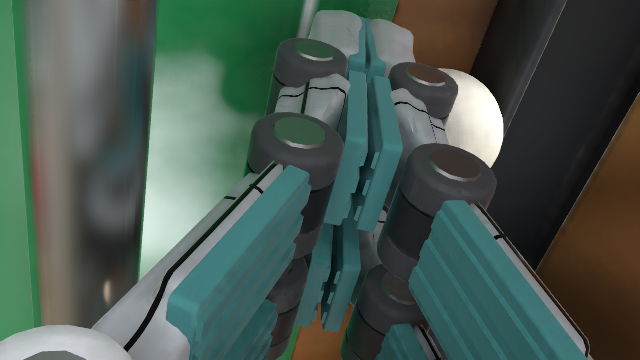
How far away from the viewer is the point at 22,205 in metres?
0.165

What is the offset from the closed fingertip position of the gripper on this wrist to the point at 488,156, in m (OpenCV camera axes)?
(0.037, 0.006, 0.004)

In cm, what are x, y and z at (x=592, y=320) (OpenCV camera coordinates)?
(4.3, 2.2, 9.4)

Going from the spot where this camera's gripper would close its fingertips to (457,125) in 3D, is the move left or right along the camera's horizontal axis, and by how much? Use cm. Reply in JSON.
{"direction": "right", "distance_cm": 2.8}

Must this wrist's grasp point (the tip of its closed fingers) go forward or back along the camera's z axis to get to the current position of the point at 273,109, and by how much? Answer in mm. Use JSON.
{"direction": "back", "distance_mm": 24}

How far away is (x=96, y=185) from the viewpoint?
0.215ft

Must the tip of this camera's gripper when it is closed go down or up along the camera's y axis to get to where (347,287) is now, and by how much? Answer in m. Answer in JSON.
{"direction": "down", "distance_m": 0.033}

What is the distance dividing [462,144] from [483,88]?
1.8cm

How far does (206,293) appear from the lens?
0.210 feet

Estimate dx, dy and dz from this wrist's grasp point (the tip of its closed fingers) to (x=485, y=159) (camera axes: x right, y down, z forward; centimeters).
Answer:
(3.7, 0.7, 0.4)

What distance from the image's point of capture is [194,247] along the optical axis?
69 millimetres

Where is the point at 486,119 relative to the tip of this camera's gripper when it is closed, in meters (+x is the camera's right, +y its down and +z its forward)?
(0.036, -0.003, 0.000)

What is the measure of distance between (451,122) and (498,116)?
15 mm

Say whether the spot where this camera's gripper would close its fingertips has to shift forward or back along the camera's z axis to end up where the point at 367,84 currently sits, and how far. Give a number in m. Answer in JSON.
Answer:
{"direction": "back", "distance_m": 0.026}

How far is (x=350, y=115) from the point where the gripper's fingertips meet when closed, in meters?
0.044

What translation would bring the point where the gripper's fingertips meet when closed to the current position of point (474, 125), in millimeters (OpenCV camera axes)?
(33, -1, -1)

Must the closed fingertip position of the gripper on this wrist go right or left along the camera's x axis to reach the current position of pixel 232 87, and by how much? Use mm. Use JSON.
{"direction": "left", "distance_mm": 29}

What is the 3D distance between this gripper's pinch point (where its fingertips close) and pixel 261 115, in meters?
0.030

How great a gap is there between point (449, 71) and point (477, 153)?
0.023 m

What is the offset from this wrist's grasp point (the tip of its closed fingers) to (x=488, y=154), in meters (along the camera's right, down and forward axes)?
(0.037, 0.006, 0.003)
